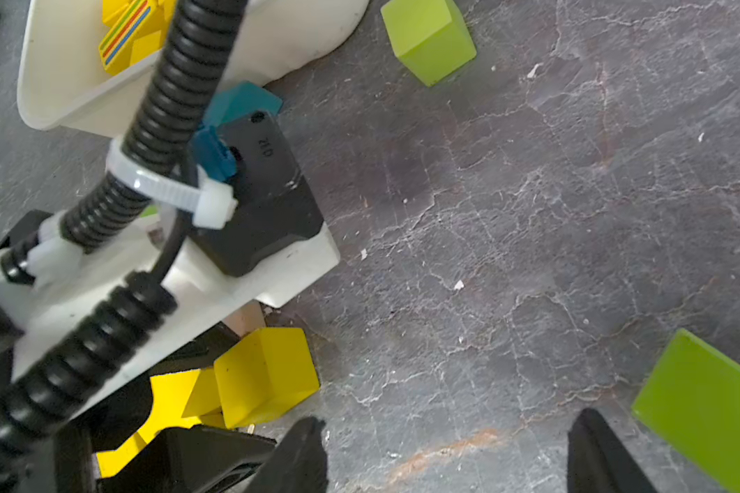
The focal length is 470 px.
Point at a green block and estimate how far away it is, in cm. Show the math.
Pixel: (426, 26)
Opposite edges: (395, 54), (459, 9)
Apparent span = √((459 - 395)² + (54 - 9)²) = 78 px
True span ≈ 3.4 cm
Depth = focal length · true span / apparent span = 470 · 3.4 / 78 = 20.5 cm
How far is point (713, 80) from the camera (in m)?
0.179
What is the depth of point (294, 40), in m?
0.245
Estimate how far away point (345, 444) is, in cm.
21.1
